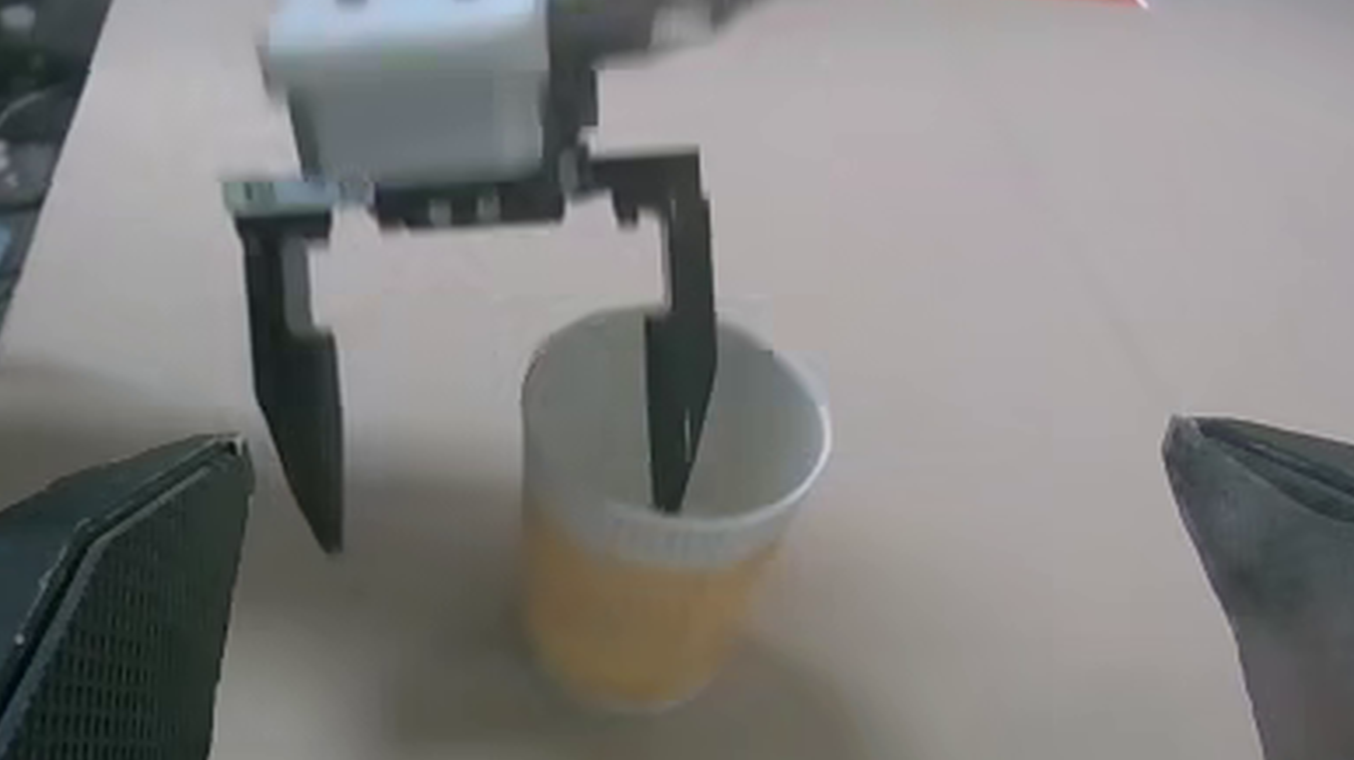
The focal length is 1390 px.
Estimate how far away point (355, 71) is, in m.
0.25
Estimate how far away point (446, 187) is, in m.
0.27
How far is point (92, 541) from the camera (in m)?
0.08
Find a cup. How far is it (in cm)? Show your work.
Pixel: (631, 593)
Endpoints: (526, 509), (795, 509)
Size in the image = 795 - 526 = 269 px
Actual size ≈ 6.3 cm
Depth = focal length * actual size / size in the image = 1390 * 6.3 / 269 = 32.6 cm
